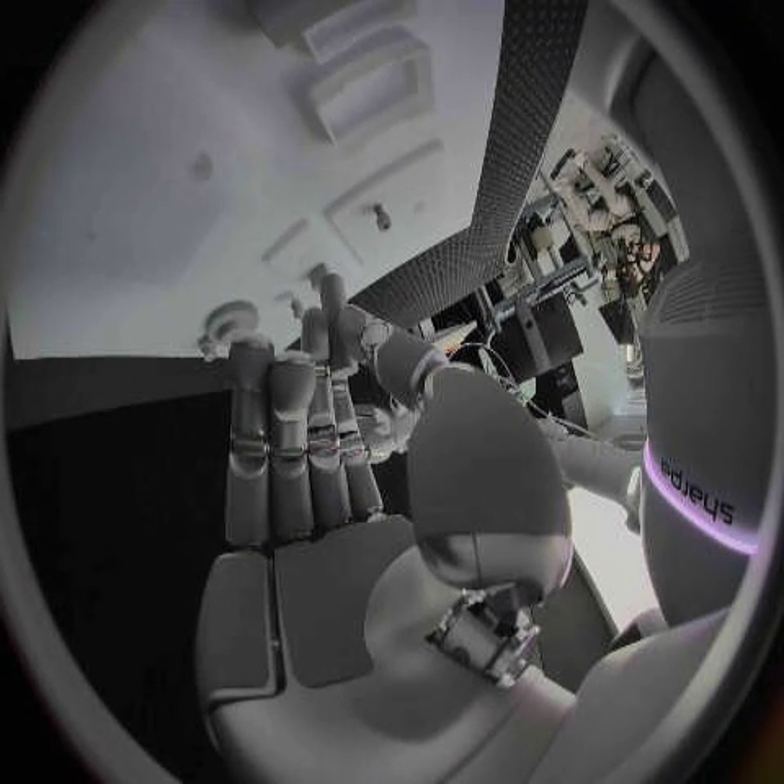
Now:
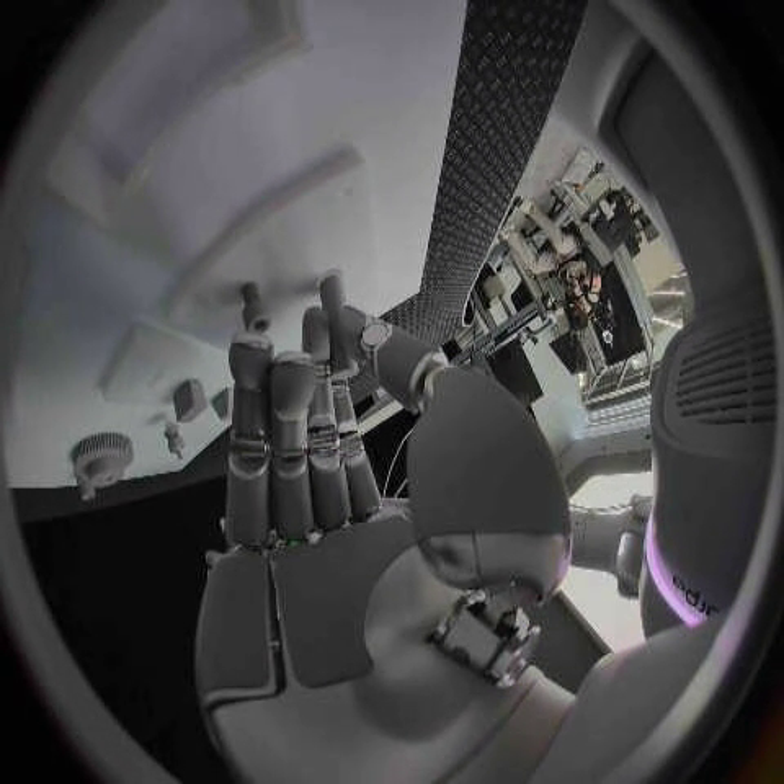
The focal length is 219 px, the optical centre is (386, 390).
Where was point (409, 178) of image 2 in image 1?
[465, 154]
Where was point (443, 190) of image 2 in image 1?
[486, 158]
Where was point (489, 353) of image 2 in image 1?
[532, 304]
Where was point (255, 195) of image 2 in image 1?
[390, 160]
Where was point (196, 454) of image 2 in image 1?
[285, 347]
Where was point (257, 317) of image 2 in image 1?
[383, 223]
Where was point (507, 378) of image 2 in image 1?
[549, 328]
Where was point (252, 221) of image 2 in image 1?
[385, 172]
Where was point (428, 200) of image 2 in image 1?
[477, 165]
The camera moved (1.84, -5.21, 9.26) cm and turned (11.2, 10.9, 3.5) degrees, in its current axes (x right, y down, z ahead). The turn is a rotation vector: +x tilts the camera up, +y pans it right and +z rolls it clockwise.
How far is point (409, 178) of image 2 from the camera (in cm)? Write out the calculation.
In image 1: (465, 154)
Lens distortion: too large to triangulate
Depth: about 9.8 cm
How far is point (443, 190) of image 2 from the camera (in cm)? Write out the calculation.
In image 1: (486, 158)
Lens distortion: too large to triangulate
Depth: about 12.3 cm
